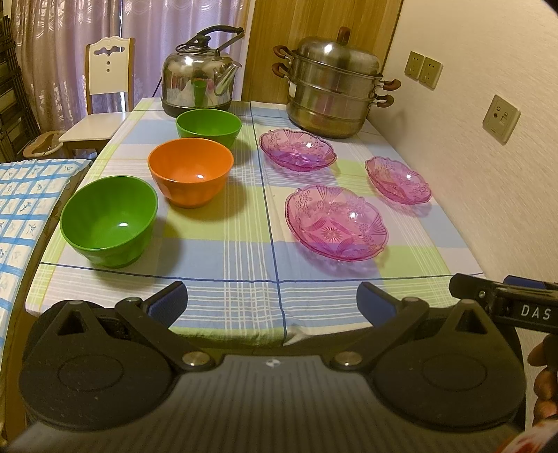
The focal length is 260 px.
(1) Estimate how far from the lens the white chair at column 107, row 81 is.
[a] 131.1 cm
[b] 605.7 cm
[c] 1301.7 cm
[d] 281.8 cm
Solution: a
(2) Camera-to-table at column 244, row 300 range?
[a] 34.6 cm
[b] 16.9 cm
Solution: a
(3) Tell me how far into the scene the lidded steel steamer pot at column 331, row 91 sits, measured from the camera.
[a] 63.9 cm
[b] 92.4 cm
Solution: a
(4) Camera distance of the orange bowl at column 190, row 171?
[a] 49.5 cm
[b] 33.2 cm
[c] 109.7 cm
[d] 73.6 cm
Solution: a
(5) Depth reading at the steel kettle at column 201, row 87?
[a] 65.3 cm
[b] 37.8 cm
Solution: a
